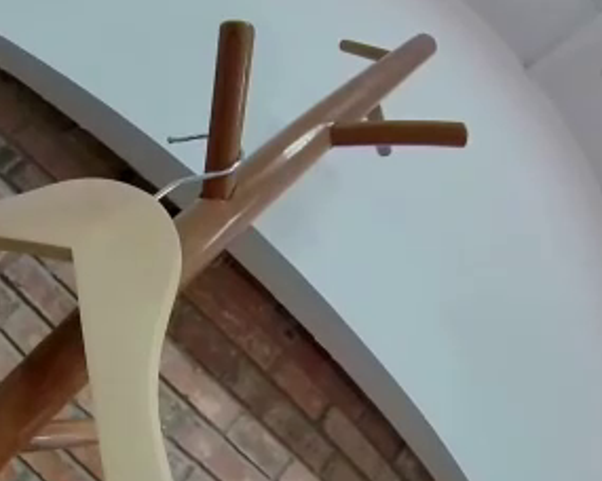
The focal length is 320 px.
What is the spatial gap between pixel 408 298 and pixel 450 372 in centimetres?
13.1

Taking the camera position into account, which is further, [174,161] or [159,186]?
[159,186]

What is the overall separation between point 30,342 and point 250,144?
0.407 meters

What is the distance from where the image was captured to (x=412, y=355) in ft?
1.427

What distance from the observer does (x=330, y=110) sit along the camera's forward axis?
0.795ft

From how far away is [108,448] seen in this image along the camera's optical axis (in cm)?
7.1

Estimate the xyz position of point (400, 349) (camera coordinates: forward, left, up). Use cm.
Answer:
(42.7, -13.7, -13.5)

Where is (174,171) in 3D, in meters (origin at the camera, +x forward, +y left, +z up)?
(0.392, 0.152, 0.093)

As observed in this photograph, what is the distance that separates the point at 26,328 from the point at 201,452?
12.62 inches

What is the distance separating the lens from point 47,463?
25.7 centimetres

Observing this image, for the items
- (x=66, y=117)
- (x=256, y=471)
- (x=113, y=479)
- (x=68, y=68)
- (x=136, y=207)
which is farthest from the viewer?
(x=66, y=117)

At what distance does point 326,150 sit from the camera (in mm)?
233

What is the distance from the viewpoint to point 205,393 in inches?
16.12

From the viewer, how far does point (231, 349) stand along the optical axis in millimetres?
454

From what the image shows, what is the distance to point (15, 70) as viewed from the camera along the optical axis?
1.275 ft

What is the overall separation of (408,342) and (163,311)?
1.324 ft

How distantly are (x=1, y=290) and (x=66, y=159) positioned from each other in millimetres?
248

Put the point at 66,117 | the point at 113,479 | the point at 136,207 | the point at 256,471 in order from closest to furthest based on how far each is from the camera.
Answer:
the point at 113,479 < the point at 136,207 < the point at 256,471 < the point at 66,117

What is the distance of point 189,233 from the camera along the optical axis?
0.157 m

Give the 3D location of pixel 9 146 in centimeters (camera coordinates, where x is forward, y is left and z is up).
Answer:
(40.5, 46.4, 20.2)

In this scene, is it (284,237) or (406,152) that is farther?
(406,152)

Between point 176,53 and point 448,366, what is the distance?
59.1cm

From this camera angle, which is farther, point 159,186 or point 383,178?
point 383,178
